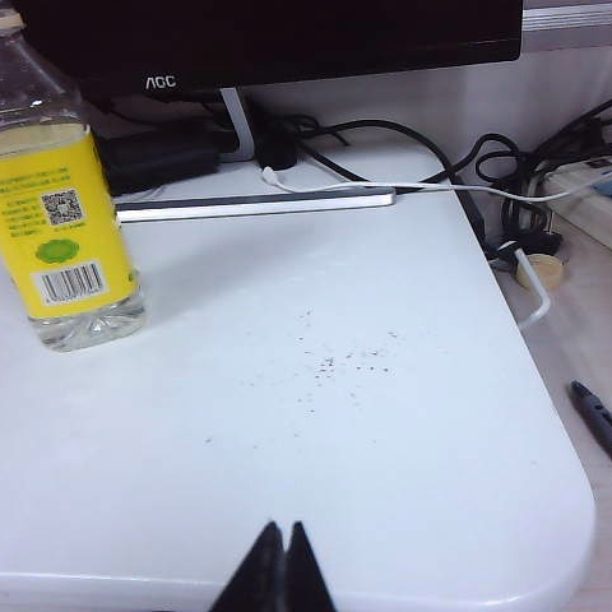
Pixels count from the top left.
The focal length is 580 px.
Q: Along the approach direction, how far is the bottle at pixel 10,115 past the fingertips?
(A) 63.0 centimeters
(B) 19.6 centimeters
(C) 10.9 centimeters
(D) 35.1 centimeters
A: (B)
Q: How big is the sideways gap from the hand to the bottle at pixel 10,115, and which way?
(A) 14.1 centimeters right
(B) 14.1 centimeters left
A: (B)
